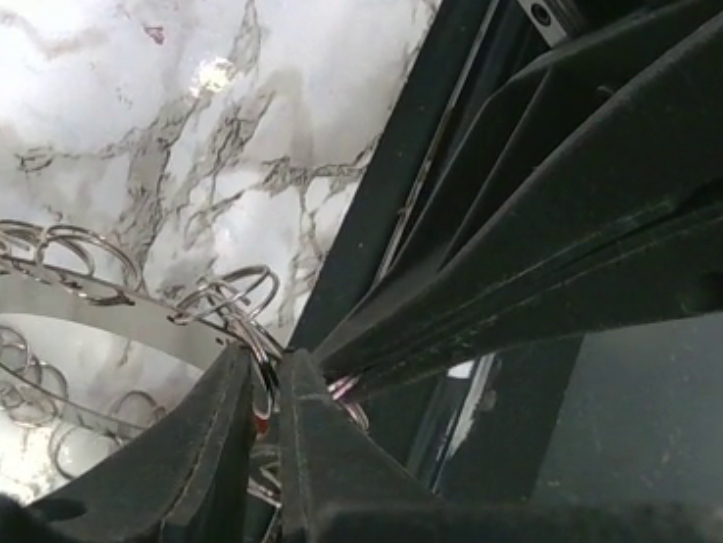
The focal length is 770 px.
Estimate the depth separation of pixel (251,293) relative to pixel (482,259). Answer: 17.3 centimetres
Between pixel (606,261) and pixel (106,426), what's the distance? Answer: 20.7 centimetres
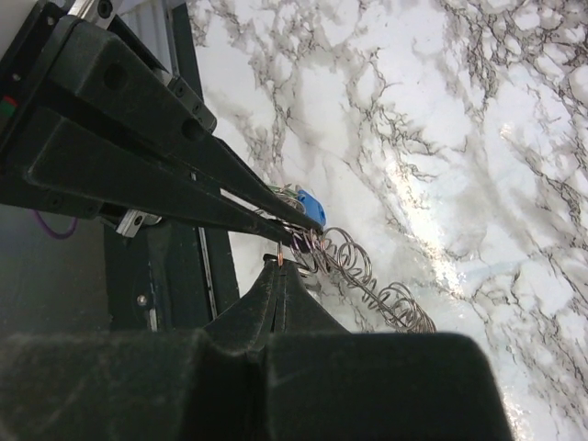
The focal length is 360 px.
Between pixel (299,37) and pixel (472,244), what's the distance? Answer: 32.1 centimetres
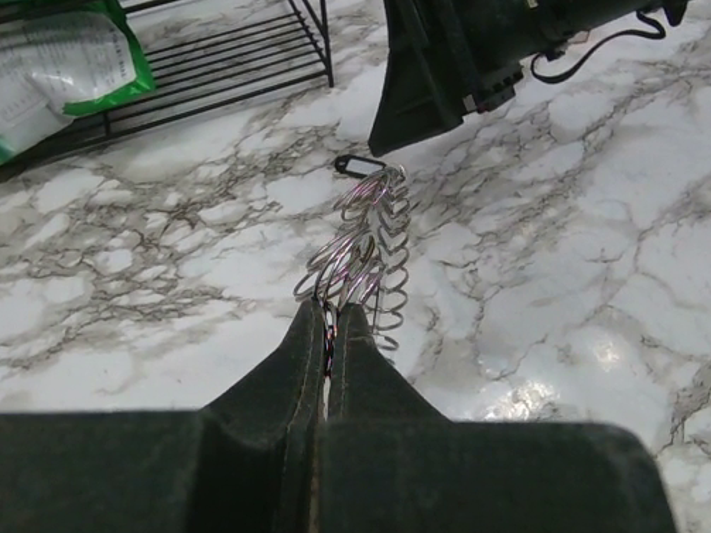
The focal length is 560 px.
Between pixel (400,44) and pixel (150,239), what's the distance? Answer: 25.2 centimetres
